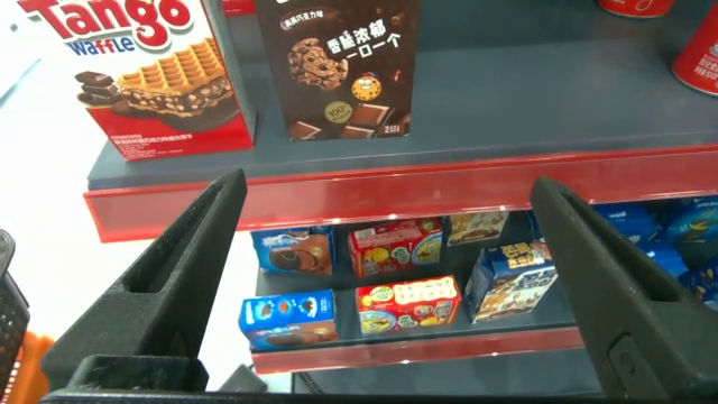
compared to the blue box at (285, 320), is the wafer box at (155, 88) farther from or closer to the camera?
closer

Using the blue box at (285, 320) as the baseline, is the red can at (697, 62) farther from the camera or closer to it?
closer

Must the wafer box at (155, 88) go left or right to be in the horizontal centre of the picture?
right

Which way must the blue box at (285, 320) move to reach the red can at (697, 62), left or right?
right

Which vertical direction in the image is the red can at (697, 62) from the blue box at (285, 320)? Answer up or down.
up

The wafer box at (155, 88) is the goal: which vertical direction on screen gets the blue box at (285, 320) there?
up

